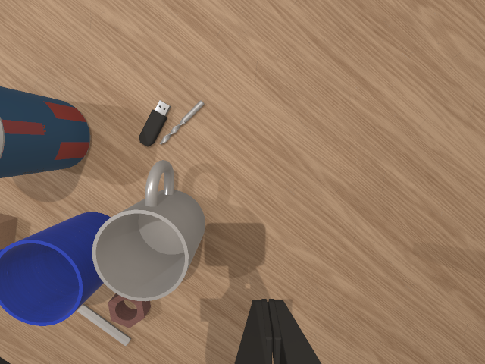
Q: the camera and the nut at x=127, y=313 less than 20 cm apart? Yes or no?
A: No.
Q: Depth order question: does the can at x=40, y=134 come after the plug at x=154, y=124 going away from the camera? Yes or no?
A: No.
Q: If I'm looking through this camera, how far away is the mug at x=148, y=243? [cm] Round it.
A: About 30 cm from the camera.
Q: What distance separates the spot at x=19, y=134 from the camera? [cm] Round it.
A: That's 19 cm.
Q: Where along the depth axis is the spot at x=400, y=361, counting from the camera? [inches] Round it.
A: 13 in from the camera.
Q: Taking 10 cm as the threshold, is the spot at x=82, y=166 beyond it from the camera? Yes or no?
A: Yes.
